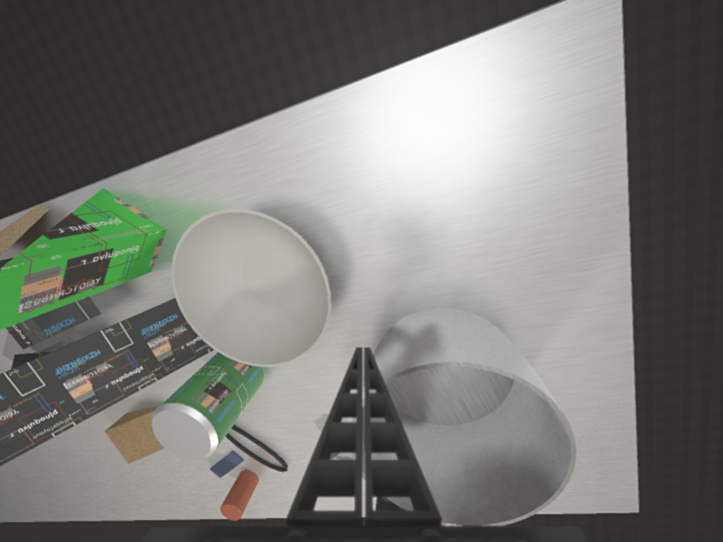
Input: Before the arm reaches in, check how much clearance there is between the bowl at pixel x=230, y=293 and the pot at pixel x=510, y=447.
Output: 5.6cm
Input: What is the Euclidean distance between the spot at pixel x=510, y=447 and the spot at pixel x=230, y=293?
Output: 35.6cm
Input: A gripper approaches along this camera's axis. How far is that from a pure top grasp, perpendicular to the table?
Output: 21 degrees
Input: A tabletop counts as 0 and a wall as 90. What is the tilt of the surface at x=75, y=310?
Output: 90 degrees
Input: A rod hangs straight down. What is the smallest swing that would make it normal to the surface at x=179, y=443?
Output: 0 degrees
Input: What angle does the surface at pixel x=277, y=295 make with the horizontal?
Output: 0 degrees
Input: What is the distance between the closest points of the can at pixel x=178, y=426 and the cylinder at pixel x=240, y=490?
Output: 15.8cm
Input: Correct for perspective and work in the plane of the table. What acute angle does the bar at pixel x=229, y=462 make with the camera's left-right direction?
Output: 45 degrees
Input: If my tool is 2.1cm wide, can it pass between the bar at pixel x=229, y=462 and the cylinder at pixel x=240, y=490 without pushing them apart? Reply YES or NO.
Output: NO
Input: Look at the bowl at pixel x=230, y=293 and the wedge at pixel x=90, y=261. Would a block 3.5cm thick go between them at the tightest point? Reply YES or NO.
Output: YES
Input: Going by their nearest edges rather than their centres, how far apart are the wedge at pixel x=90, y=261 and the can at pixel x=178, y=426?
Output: 13.2cm
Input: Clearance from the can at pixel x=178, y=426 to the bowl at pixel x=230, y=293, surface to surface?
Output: 2.4cm
